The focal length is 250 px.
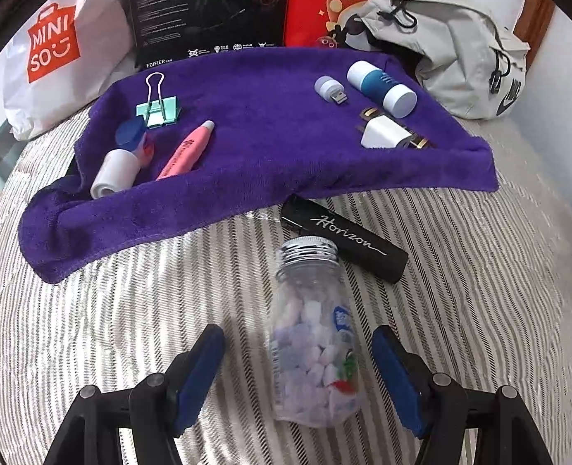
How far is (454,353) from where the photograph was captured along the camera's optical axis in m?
0.111

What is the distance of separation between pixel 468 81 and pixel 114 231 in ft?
1.267

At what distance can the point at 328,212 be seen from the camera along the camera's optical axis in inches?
5.75

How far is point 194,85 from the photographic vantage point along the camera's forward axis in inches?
9.19

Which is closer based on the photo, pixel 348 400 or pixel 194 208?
pixel 348 400

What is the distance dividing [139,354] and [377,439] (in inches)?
5.18

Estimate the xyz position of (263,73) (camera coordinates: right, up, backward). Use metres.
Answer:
(-0.027, 0.184, -0.250)

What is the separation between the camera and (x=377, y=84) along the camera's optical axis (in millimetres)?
214

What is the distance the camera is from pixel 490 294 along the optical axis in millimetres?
133

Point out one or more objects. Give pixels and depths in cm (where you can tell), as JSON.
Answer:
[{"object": "striped bed", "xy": [489, 306], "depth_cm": 12.8}, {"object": "clear bottle", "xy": [317, 339]}, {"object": "black tube", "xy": [344, 240], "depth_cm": 13.6}]

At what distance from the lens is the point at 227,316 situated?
12.2 centimetres

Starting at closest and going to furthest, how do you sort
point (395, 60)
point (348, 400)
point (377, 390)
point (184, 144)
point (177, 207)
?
point (348, 400) < point (377, 390) < point (177, 207) < point (184, 144) < point (395, 60)

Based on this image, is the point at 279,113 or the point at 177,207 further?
the point at 279,113

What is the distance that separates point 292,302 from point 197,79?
260mm

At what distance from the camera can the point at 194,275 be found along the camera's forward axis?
133 millimetres

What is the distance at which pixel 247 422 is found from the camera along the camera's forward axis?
93 millimetres

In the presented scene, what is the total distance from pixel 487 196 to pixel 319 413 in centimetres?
23.6

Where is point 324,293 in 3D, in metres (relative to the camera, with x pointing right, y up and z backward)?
(0.015, -0.024, -0.099)
